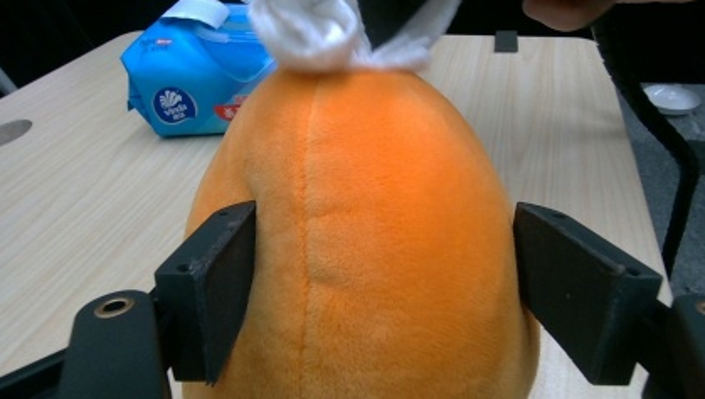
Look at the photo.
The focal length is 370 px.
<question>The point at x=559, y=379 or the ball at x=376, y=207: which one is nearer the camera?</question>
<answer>the ball at x=376, y=207</answer>
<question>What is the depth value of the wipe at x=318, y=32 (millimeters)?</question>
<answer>88 millimeters</answer>
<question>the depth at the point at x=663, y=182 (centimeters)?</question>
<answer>105.5 centimeters</answer>
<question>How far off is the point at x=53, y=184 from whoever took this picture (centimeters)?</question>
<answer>27.4 centimeters</answer>
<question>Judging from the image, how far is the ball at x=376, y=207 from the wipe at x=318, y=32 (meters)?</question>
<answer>0.047 meters</answer>
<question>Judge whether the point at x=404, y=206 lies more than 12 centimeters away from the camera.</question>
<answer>no</answer>
